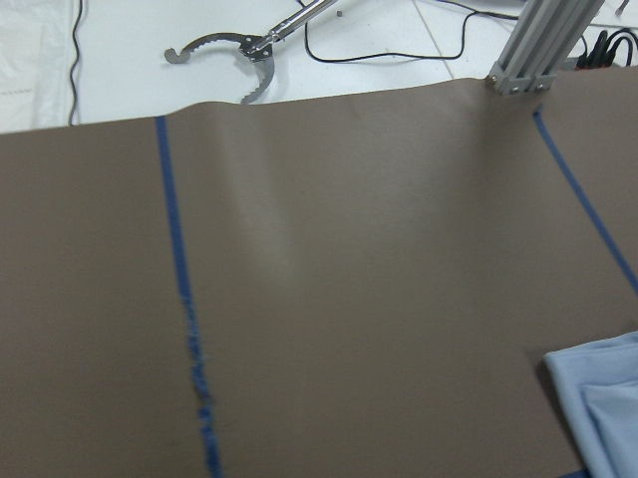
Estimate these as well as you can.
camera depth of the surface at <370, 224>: 443 mm
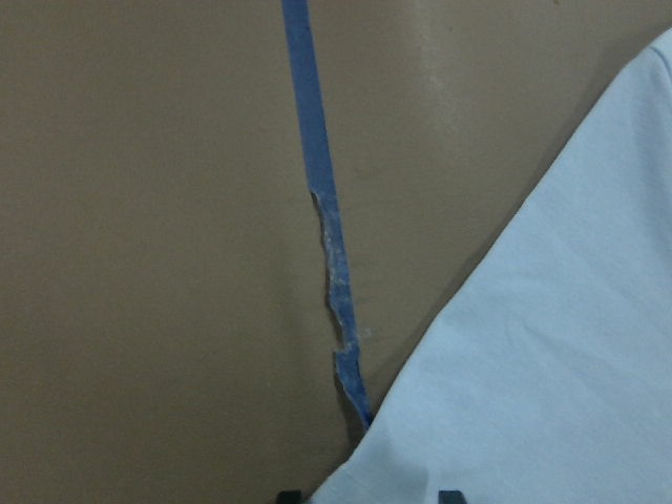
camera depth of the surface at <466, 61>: 204 mm
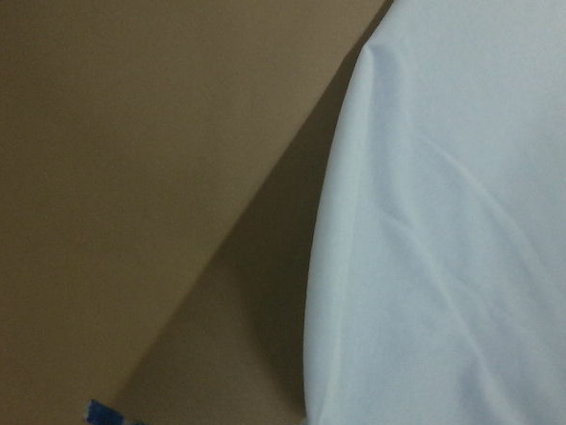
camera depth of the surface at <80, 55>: 230 mm
